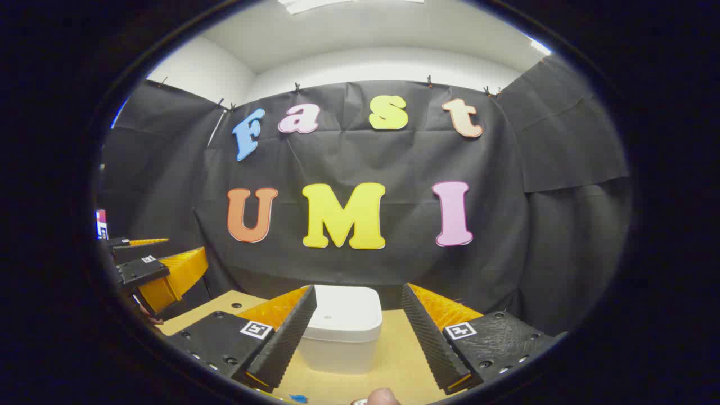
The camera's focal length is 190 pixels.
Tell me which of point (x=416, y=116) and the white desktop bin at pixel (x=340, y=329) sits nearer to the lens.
the white desktop bin at pixel (x=340, y=329)
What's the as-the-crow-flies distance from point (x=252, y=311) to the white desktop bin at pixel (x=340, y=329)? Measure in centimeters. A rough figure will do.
25 cm
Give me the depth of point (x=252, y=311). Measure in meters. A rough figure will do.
0.08 m
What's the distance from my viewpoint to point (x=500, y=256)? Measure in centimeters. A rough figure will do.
62 cm
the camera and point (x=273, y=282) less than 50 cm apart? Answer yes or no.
no
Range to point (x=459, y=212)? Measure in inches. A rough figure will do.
26 in
